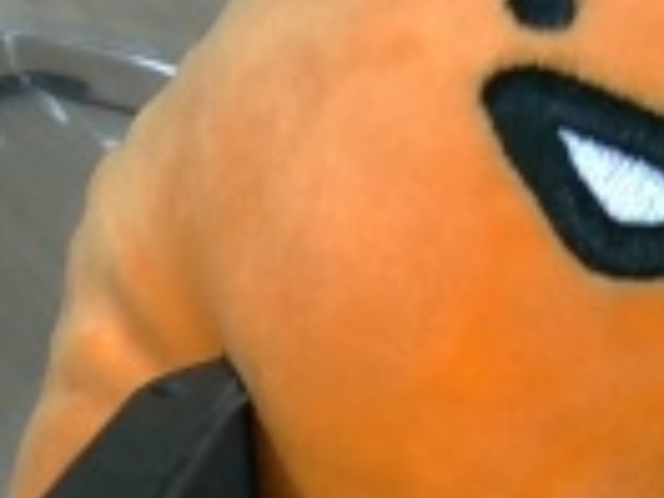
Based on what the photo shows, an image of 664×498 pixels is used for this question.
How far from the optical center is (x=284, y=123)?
97 mm

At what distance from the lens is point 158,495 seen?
0.07 meters

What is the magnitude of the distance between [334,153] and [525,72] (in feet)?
0.06

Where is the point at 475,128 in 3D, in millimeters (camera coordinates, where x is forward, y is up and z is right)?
(92, 10, 12)

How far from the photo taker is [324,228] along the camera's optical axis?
0.09 m

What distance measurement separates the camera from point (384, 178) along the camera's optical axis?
0.301ft

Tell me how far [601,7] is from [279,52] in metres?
0.03

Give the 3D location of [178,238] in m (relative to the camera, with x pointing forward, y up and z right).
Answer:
(0.107, 0.001, -0.014)

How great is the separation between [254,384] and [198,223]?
0.053 feet

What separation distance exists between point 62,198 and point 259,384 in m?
0.14

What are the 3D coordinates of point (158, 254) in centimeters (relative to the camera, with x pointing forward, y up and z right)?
(11.0, -0.1, -1.6)

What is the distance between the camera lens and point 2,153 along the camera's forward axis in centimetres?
23.3

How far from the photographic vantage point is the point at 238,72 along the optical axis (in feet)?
0.34

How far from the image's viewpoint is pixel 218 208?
10.0 centimetres

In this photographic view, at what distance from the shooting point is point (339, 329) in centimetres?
9.1

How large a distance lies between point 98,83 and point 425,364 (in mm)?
161

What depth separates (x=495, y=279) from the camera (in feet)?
0.29
